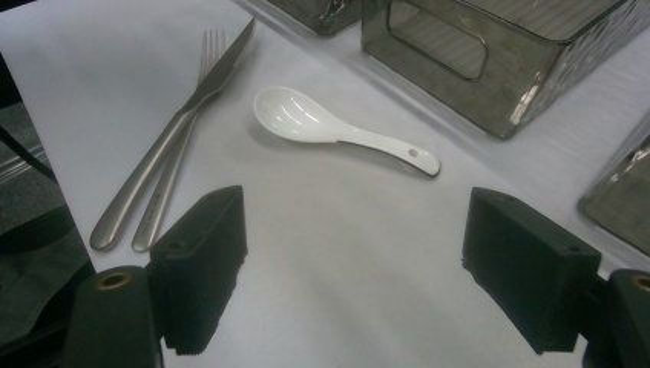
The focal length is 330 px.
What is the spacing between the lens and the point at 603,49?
0.233 m

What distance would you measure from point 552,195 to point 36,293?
34.3 centimetres

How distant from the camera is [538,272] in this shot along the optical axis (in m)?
0.072

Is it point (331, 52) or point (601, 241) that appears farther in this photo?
point (331, 52)

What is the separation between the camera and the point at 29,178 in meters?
1.002

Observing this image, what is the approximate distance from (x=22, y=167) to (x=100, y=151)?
1101mm

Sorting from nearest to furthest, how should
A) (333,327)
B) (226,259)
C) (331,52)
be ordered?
(226,259) < (333,327) < (331,52)

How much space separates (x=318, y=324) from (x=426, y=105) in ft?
0.578

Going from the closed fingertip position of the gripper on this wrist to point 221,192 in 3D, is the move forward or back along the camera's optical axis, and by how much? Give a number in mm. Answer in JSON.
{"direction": "back", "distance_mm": 18}

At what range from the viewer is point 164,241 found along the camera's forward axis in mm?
70

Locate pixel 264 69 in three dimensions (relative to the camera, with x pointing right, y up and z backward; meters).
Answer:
(-0.052, 0.099, -0.289)

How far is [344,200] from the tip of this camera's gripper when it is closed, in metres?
0.100

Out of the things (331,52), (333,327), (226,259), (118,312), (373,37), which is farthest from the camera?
(331,52)

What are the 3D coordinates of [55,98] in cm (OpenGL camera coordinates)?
(-22.7, 7.2, -27.9)

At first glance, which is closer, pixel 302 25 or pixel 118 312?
pixel 118 312

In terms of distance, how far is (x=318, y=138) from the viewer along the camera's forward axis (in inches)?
9.02

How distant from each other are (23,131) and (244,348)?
138.0cm

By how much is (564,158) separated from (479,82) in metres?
0.078

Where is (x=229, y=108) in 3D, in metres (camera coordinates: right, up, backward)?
(-0.076, 0.060, -0.264)

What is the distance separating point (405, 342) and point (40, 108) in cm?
32.8

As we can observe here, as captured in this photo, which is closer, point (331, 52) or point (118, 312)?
point (118, 312)

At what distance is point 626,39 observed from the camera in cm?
26.3

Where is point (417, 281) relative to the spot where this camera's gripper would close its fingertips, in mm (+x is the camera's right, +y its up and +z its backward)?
(42, -46, -69)

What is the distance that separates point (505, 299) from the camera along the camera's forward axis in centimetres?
8.3

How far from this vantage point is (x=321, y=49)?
300 mm

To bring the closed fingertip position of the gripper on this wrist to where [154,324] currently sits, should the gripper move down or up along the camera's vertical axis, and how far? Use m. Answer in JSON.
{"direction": "down", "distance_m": 0.016}

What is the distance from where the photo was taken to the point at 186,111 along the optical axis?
0.806 ft
